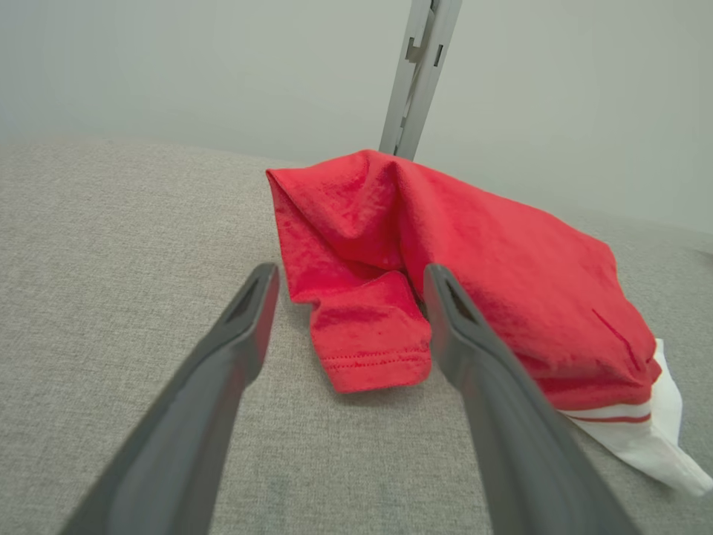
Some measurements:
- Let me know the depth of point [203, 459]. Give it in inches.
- Roughly 2.4 inches.
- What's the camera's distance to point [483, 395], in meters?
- Point [483, 395] sits about 0.069 meters away.
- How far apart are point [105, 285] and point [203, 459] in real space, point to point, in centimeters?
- About 20.2 centimeters.
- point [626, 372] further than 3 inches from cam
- yep
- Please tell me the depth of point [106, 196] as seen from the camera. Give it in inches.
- Its depth is about 11.3 inches.
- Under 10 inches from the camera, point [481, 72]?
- nope
